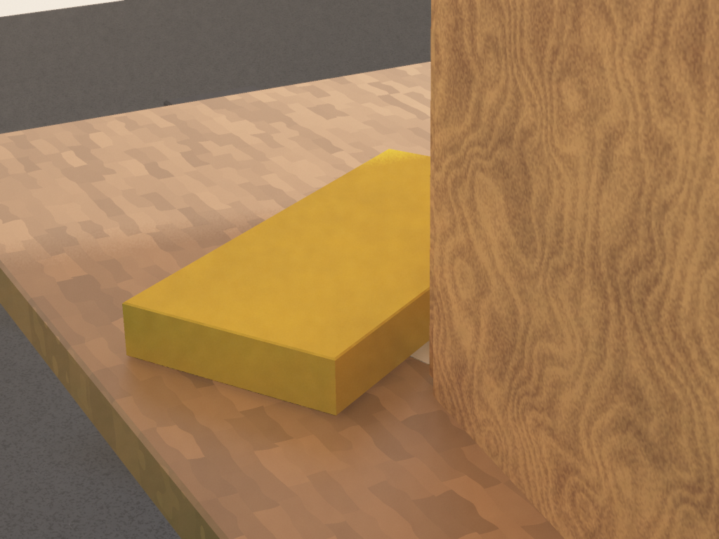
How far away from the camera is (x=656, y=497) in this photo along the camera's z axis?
1.667ft

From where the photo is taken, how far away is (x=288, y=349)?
2.194 feet

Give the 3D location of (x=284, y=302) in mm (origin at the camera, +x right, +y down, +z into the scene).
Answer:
(-35, 15, 711)

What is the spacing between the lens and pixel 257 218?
0.89 m

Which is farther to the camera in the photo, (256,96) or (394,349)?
(256,96)

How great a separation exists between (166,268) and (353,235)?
0.359ft

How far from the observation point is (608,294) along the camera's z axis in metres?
0.52

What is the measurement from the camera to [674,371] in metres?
0.48

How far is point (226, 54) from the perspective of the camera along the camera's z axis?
4.63 m

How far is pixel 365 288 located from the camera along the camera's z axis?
2.375 ft

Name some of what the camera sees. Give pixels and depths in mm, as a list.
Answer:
- box (304,293): 719 mm

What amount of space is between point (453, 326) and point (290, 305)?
93mm

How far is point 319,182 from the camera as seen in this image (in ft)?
3.08

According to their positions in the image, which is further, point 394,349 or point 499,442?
point 394,349

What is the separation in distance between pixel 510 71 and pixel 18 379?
226.4 cm

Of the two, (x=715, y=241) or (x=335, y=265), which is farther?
(x=335, y=265)

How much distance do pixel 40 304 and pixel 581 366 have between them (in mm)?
341

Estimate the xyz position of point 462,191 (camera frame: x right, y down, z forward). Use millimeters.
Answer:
(42, -32, 618)
